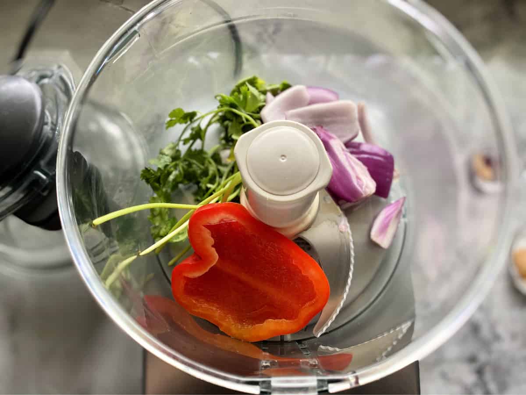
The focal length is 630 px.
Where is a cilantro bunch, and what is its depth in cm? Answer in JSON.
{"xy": [200, 159], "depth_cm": 40.4}
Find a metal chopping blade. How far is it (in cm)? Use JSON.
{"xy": [331, 256], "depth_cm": 37.6}
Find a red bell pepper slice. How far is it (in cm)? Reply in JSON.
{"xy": [247, 275], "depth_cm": 35.3}
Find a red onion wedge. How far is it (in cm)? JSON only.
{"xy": [345, 170], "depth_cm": 37.9}
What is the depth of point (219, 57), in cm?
42.8
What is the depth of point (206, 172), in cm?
40.7
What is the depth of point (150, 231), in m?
0.397
